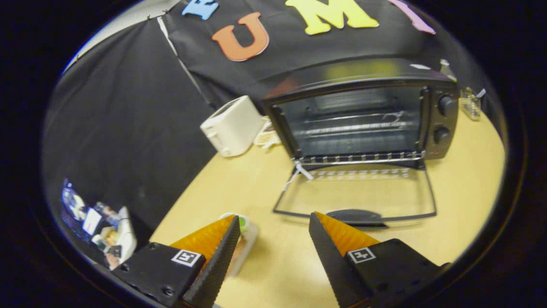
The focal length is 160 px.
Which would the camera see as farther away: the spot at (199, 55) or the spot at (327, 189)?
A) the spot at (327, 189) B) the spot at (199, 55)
B
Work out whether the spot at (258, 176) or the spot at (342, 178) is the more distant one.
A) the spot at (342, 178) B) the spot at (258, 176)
B
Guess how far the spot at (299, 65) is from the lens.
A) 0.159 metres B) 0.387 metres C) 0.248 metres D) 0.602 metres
D
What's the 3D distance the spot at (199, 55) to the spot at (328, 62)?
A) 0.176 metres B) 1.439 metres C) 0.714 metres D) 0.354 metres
C
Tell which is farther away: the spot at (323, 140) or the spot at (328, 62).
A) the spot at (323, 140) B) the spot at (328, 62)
B
